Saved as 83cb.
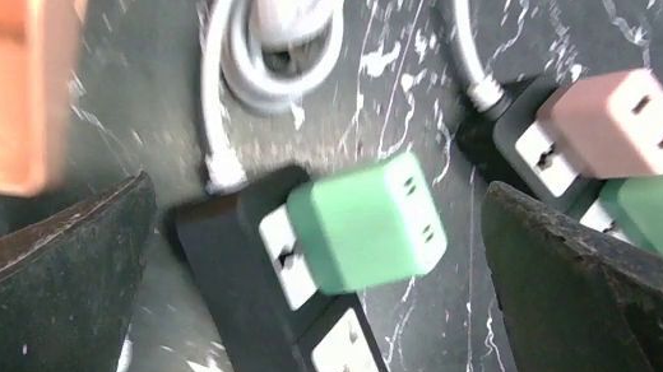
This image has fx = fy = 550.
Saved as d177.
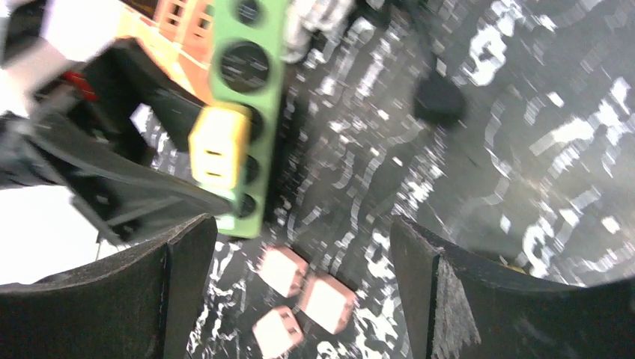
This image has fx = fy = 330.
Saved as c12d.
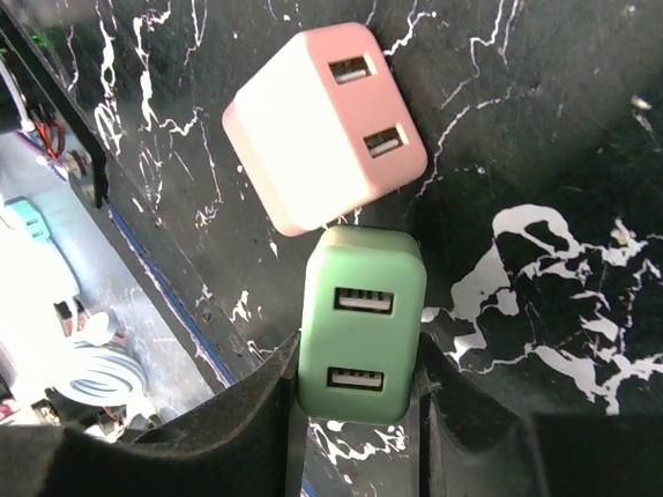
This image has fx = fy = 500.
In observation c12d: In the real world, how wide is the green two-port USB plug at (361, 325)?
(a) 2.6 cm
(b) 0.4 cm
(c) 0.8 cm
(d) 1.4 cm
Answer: (a) 2.6 cm
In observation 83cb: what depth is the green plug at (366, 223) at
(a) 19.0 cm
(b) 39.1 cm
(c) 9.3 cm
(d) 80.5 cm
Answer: (a) 19.0 cm
